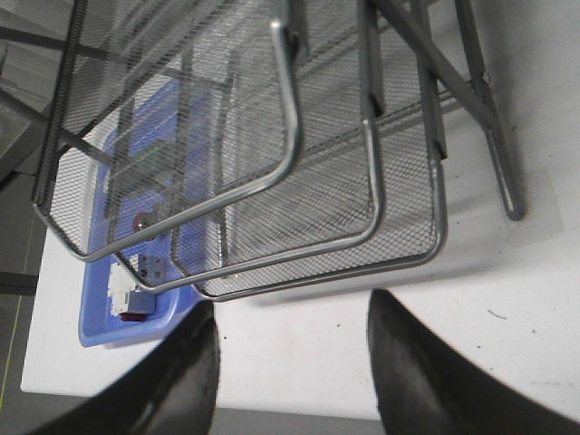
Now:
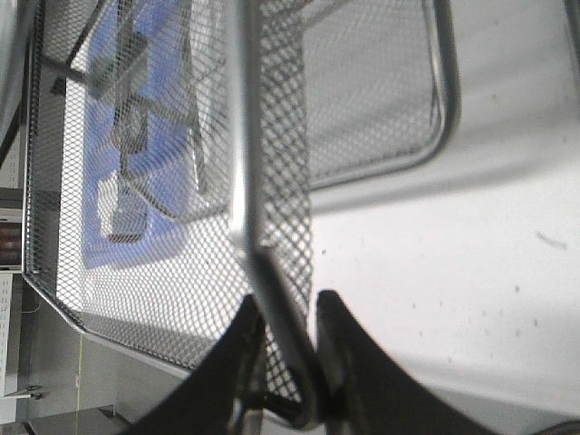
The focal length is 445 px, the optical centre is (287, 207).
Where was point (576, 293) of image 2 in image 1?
[514, 347]
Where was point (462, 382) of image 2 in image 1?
hidden
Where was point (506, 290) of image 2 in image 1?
[471, 348]
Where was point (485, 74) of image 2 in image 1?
[451, 208]
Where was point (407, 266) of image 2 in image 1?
hidden
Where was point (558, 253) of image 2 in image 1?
[502, 322]
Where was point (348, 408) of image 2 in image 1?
on the gripper
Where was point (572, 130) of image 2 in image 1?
[505, 247]
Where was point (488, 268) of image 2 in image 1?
[459, 333]
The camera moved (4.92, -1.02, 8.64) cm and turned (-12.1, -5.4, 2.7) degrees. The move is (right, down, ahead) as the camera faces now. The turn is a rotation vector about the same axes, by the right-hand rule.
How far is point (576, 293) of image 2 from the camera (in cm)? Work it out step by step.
In image 1: (514, 347)
Lens distortion: small
Corrected for the turn = (514, 347) rotated by (12.1, 5.4, -2.7) degrees = (563, 242)
Parallax in y = 242 - 293 = -51 px
Pixels from centre = 242 - 207 = 35 px
Depth = (focal length · move down - pixels from centre · move ahead) / parallax = (445 · (-1.02) - 35 · 8.64) / (-51) = (-453.9 - 302.4) / (-51) = -756.3 / (-51) = 14.8 cm
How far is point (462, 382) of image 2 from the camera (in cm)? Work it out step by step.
In image 1: hidden, so can't triangulate
Depth by eye ≈ 17.6 cm
